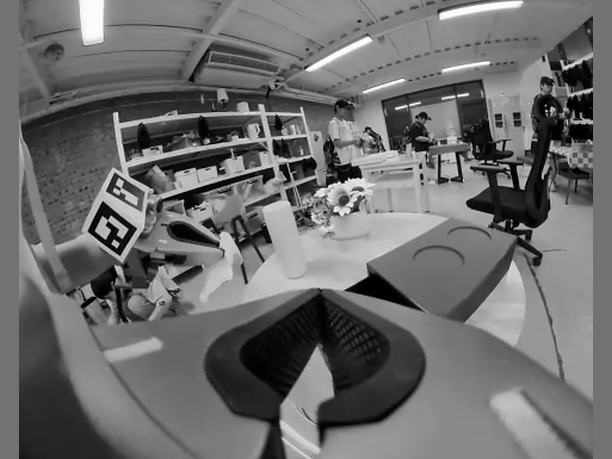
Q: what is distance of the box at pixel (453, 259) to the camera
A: 0.23 m
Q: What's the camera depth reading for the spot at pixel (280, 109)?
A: 3.25 m
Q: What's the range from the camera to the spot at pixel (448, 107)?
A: 3.45 m
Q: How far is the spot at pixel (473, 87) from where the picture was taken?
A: 2.76 m
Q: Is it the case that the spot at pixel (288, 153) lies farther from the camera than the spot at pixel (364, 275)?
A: Yes
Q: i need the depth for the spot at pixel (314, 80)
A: 3.41 m
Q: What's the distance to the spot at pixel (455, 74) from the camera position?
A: 2.86 m
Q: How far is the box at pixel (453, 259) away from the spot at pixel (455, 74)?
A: 6.32 m
